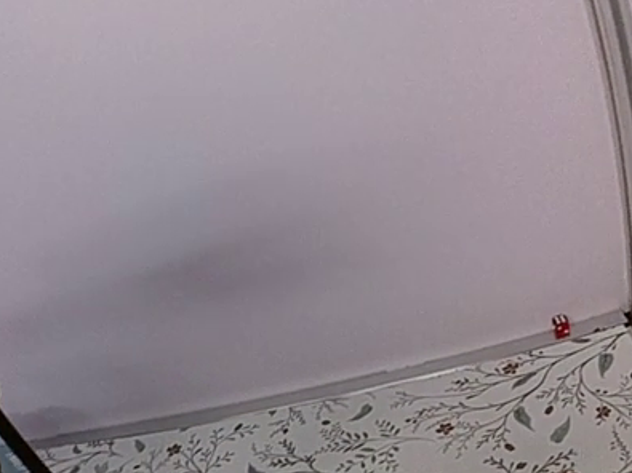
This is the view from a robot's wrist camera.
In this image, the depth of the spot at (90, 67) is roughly 46.8 cm.
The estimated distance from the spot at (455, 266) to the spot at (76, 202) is 39.1 cm.
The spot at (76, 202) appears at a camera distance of 52.8 cm.
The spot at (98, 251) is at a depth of 55.1 cm.
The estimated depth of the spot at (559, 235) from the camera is 50.3 cm.
